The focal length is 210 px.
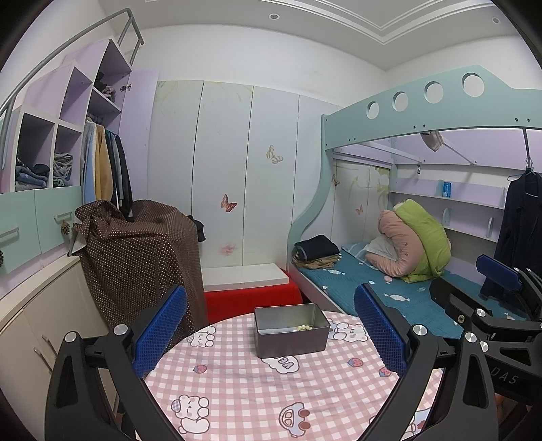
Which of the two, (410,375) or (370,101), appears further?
(370,101)

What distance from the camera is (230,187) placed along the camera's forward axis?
1547mm

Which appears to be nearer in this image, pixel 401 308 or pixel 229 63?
pixel 401 308

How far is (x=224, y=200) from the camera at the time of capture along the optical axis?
5.091 ft

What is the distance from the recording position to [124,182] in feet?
3.571

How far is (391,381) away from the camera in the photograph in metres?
0.266

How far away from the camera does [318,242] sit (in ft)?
5.381

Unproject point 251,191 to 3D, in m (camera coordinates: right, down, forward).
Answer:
(-0.155, -0.274, 1.604)

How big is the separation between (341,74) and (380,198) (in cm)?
138.1

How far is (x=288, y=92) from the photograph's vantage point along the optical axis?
5.003 ft

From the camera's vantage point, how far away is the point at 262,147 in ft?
5.120

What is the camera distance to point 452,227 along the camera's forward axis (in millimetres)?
1260

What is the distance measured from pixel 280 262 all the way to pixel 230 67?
173.1 centimetres

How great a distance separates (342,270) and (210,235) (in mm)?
1040

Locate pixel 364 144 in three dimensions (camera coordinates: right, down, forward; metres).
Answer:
(0.678, -0.605, 1.348)

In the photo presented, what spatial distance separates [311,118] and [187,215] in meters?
1.305

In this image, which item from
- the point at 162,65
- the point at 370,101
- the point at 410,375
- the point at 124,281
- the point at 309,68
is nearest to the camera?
the point at 410,375

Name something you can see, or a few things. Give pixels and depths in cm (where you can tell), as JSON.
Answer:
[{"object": "brown dotted cover", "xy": [136, 258], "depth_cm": 71.3}, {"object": "white board", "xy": [245, 276], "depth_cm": 148.0}, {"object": "grey metal tin", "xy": [291, 331]}, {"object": "bunk bed", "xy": [367, 288]}, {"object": "round table", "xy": [237, 390], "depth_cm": 27.6}]
